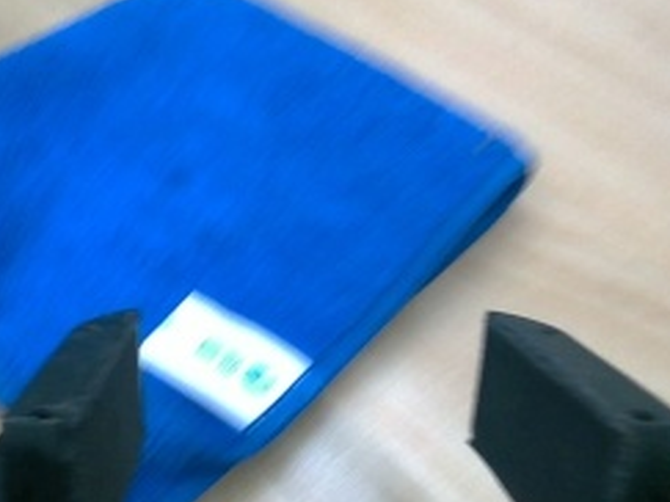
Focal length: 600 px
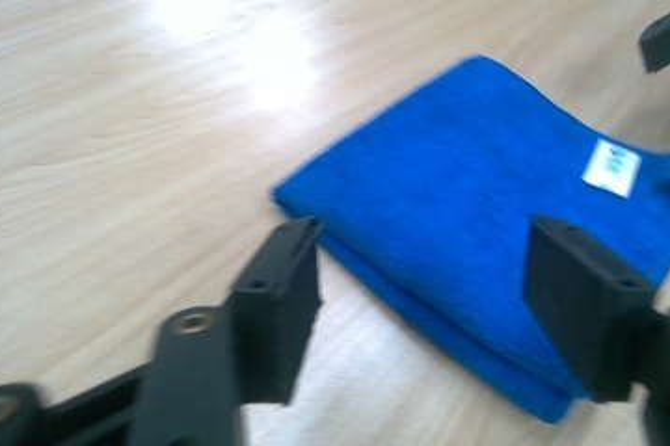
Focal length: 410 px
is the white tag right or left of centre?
Right.

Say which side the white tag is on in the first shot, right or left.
Left.

